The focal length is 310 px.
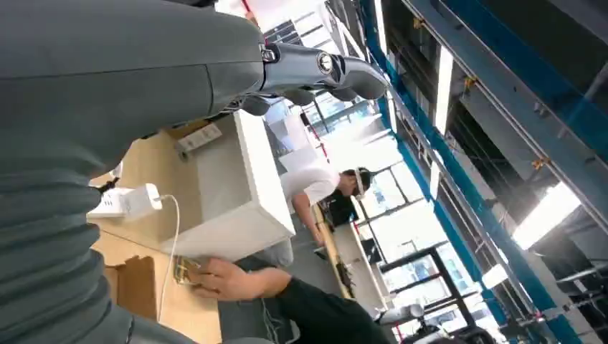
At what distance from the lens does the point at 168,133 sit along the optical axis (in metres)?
0.922

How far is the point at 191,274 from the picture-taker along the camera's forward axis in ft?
2.373

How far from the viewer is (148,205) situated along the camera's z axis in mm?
561

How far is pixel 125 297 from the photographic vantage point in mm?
471
